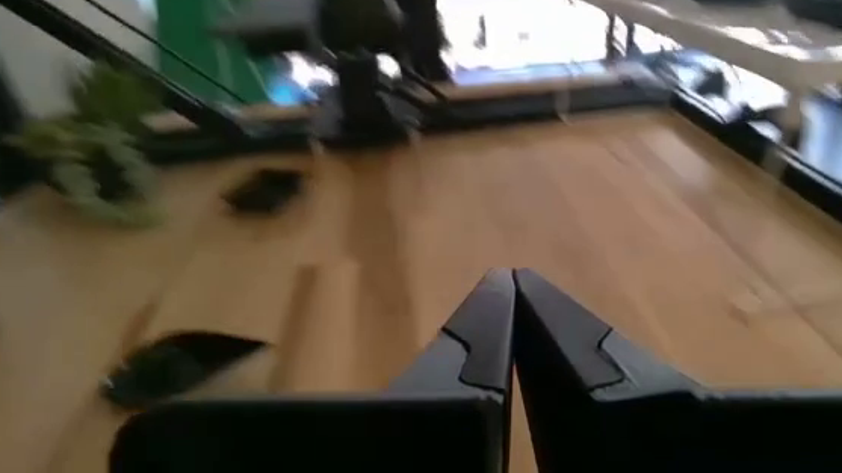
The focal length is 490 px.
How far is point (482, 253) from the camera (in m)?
0.364
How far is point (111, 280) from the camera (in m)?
0.361
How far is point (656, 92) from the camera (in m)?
0.590
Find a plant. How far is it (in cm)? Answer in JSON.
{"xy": [83, 141], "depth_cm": 42.3}
